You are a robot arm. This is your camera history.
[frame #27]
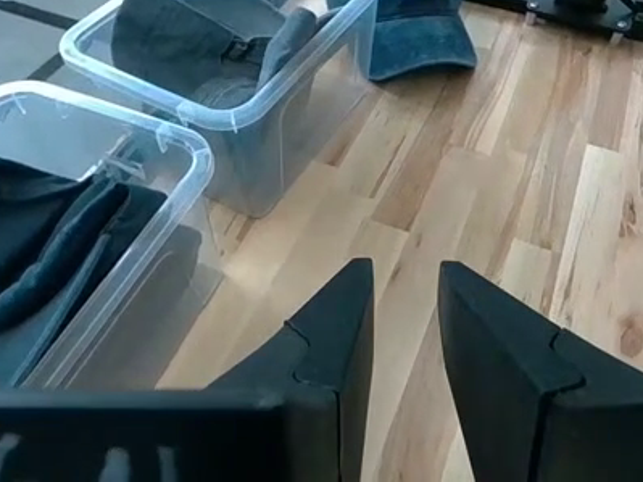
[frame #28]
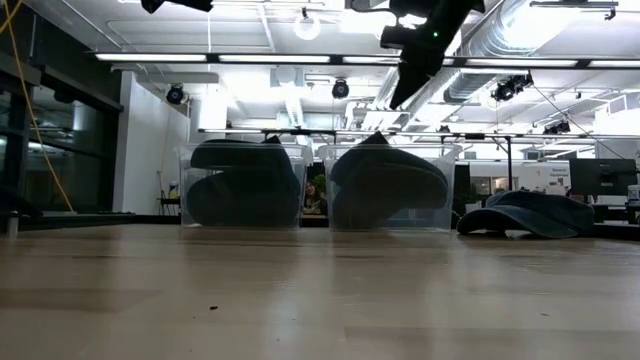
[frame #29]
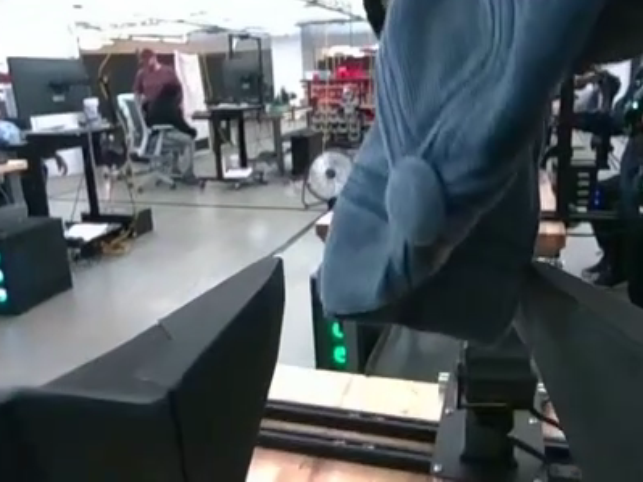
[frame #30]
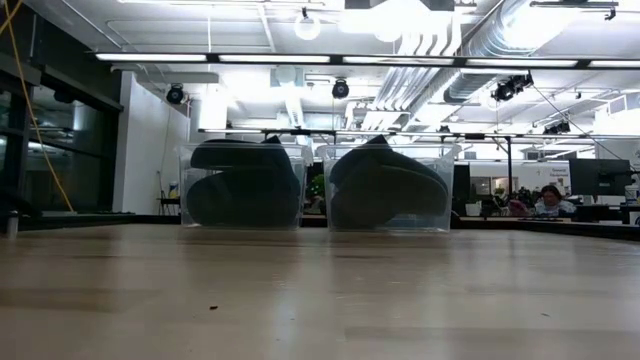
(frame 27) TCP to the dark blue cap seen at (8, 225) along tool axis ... 23 cm
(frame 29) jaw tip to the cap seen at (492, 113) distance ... 4 cm
